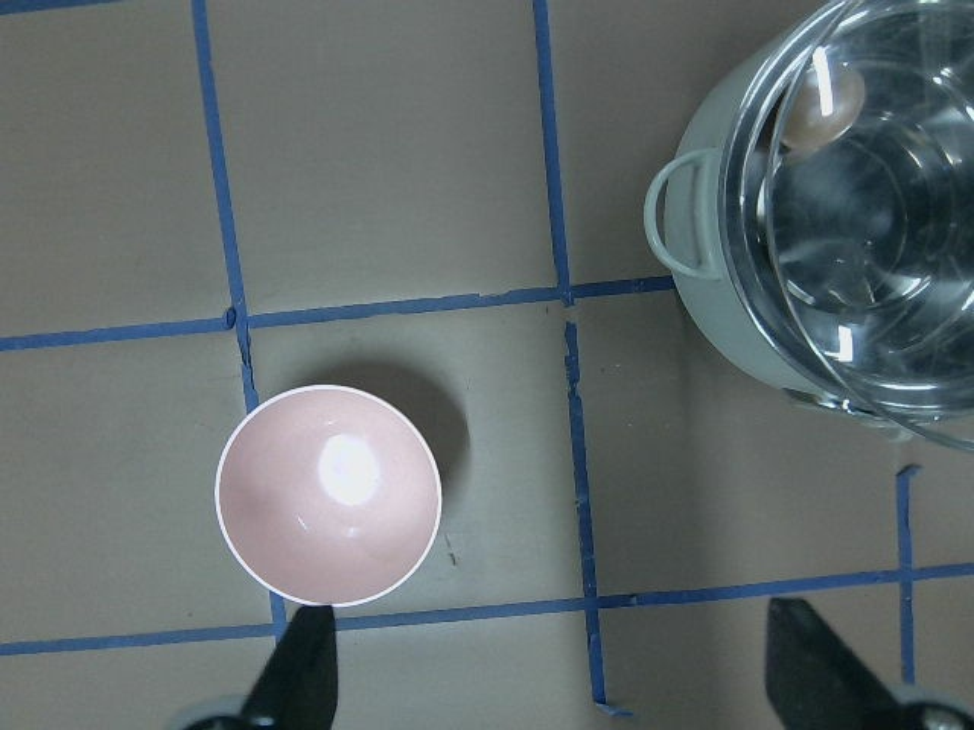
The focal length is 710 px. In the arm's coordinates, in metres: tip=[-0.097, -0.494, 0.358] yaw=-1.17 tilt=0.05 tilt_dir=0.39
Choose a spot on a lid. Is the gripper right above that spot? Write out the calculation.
Lid: pixel (871, 160)
Spot straight below the gripper: (511, 413)
Offset right in the image ≈ 0.238 m
Offset up in the image ≈ 0.170 m
Image right, in the arm's axes = (cos(yaw), sin(yaw)) = (cos(-1.17), sin(-1.17)) = (0.390, -0.921)
Image up, in the arm's axes = (-sin(yaw), cos(yaw)) = (0.921, 0.390)
Move = offset right × image right + offset up × image up = 0.238 × (0.390, -0.921) + 0.170 × (0.921, 0.390) = (0.249, -0.153) m
Goal = tip + move = (-0.097, -0.494) + (0.249, -0.153) = (0.152, -0.647) m
Length of the move = √(0.249² + (-0.153)²) = 0.292 m
Lined up (within 0.02 m)? 0.292 ≥ 0.02, so no
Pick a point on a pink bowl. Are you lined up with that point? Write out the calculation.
Pink bowl: pixel (329, 498)
Spot straight below the gripper: (511, 413)
Offset right in the image ≈ -0.137 m
Offset up in the image ≈ -0.060 m
Image right, in the arm's axes = (cos(yaw), sin(yaw)) = (cos(-1.17), sin(-1.17)) = (0.390, -0.921)
Image up, in the arm's axes = (-sin(yaw), cos(yaw)) = (0.921, 0.390)
Move = offset right × image right + offset up × image up = -0.137 × (0.390, -0.921) + (-0.060) × (0.921, 0.390) = (-0.109, 0.103) m
Goal = tip + move = (-0.097, -0.494) + (-0.109, 0.103) = (-0.206, -0.391) m
Length of the move = √((-0.109)² + 0.103²) = 0.150 m
Lined up (within 0.02 m)? 0.150 ≥ 0.02, so no
